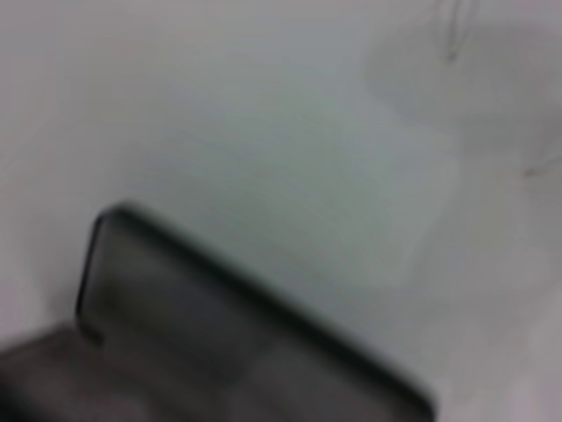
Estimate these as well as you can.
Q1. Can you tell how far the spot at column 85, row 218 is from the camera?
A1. 287 mm

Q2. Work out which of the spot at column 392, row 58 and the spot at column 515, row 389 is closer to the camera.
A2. the spot at column 515, row 389

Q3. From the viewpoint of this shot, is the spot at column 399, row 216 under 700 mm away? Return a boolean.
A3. true

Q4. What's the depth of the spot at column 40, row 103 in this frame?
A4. 309 mm

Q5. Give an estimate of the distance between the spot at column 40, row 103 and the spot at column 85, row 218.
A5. 77 mm

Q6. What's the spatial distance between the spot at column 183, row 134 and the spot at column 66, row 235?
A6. 82 mm

